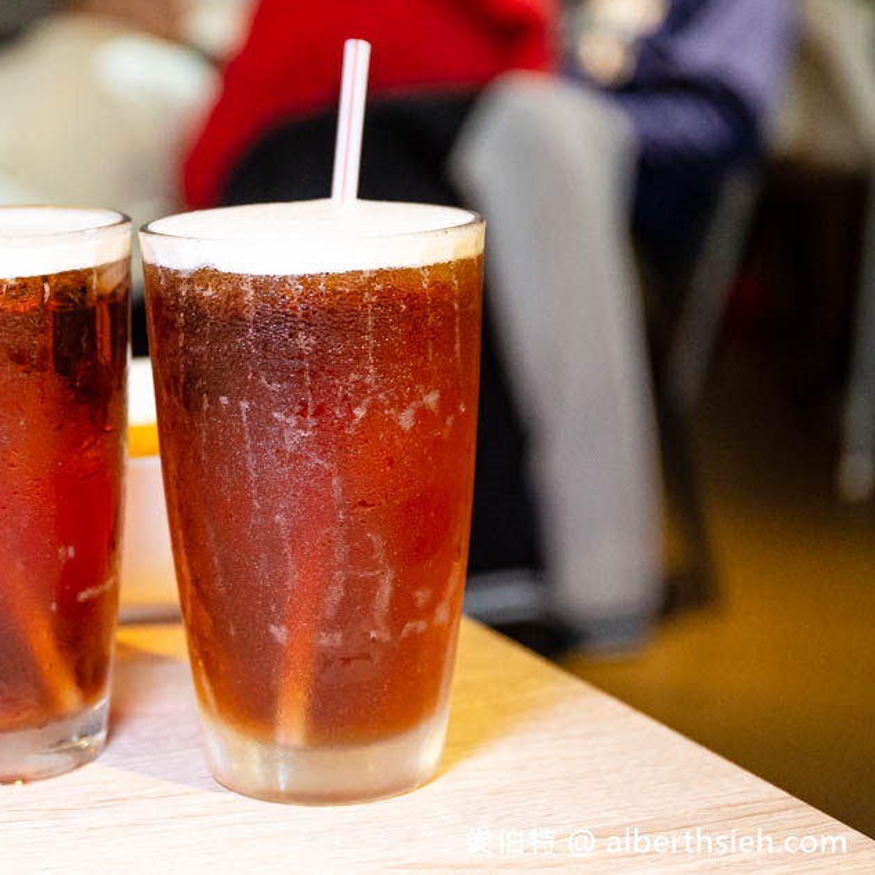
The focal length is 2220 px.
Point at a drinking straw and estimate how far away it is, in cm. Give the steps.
Pixel: (308, 588)
Opposite edges: (292, 747), (360, 39)
Apparent size = √((360 - 292)² + (747 - 39)²) = 711 px
Real size ≈ 19.2 cm
Distance = focal length × real size / apparent size = 2220 × 19.2 / 711 = 59.9 cm
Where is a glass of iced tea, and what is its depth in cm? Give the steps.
Pixel: (321, 481)
Opposite edges: (311, 202), (325, 801)
Apparent size = √((325 - 311)² + (801 - 202)²) = 599 px
Real size ≈ 16.0 cm
Distance = focal length × real size / apparent size = 2220 × 16.0 / 599 = 59.3 cm
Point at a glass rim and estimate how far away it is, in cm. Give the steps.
Pixel: (382, 235)
Opposite edges: (141, 230), (483, 219)
Apparent size = √((483 - 141)² + (230 - 219)²) = 342 px
Real size ≈ 9.1 cm
Distance = focal length × real size / apparent size = 2220 × 9.1 / 342 = 59.1 cm
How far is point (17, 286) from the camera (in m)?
0.601
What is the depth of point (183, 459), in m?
0.605
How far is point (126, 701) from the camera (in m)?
0.687
